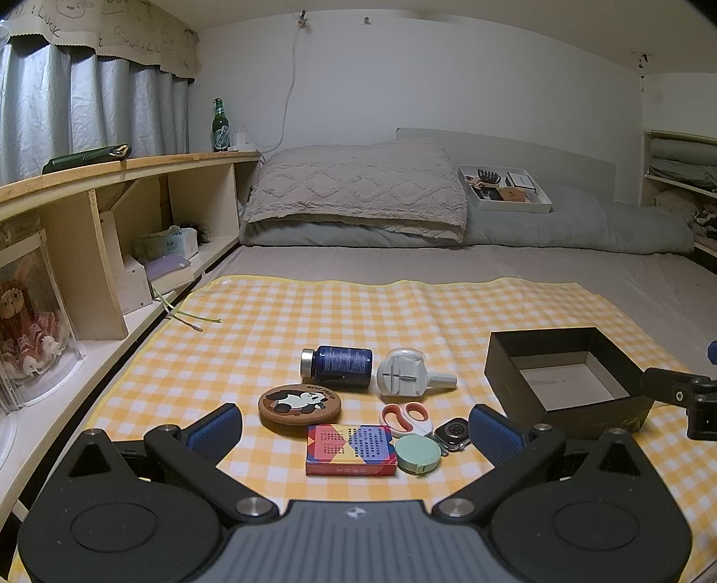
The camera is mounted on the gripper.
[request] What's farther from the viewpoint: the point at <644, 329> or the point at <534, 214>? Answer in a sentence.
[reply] The farther one is the point at <534, 214>.
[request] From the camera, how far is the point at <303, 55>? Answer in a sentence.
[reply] The camera is 116.7 centimeters from the point at <303, 55>.
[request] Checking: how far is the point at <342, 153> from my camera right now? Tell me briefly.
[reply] About 110.4 centimeters from the camera.
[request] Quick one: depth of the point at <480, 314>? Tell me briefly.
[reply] Around 66.0 centimeters.
